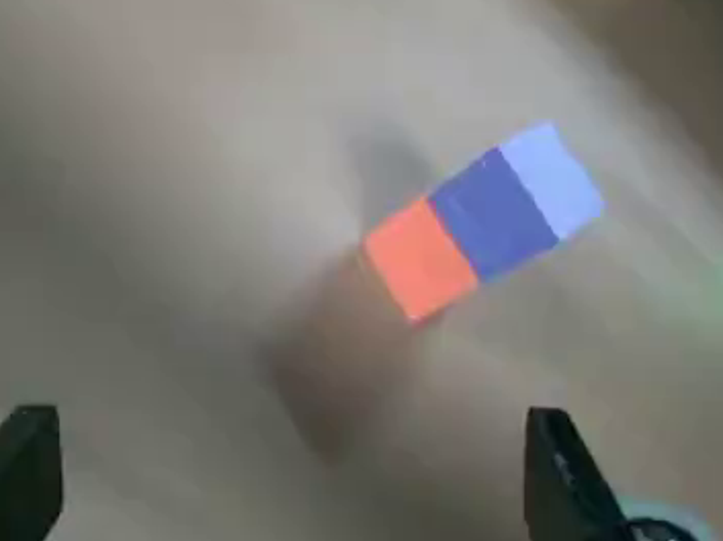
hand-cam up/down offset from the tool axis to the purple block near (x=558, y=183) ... 0.3 cm up
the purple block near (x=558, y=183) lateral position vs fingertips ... 12.3 cm right
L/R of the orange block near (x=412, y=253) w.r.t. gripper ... Right
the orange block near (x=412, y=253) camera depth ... 48.9 cm
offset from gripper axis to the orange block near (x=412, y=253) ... 4.6 cm right; 4.7 cm down
